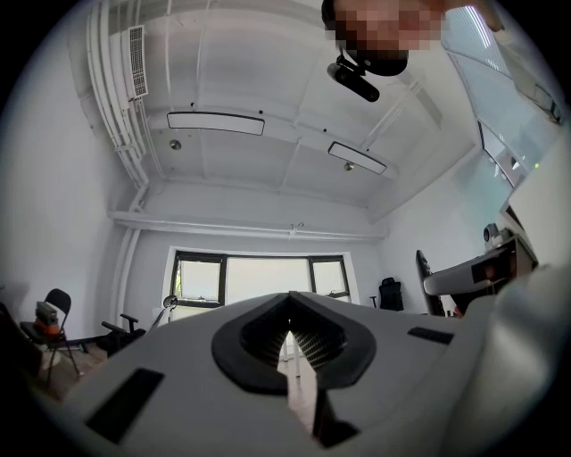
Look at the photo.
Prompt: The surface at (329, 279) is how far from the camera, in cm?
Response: 270.6cm

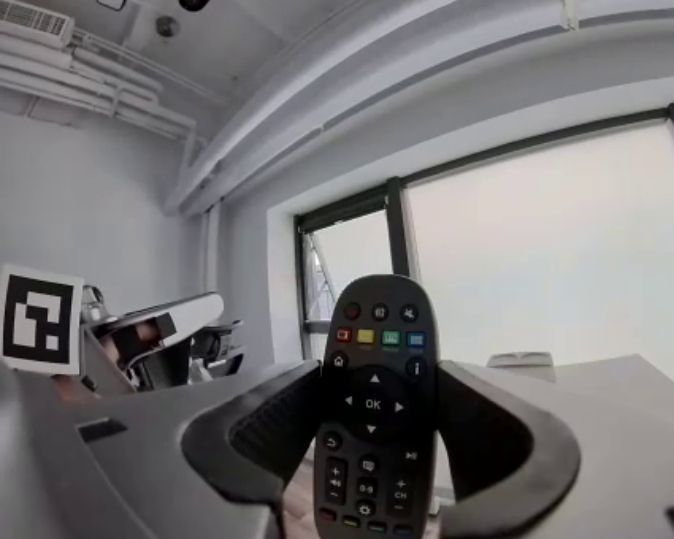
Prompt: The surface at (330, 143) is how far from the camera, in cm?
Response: 135.8cm

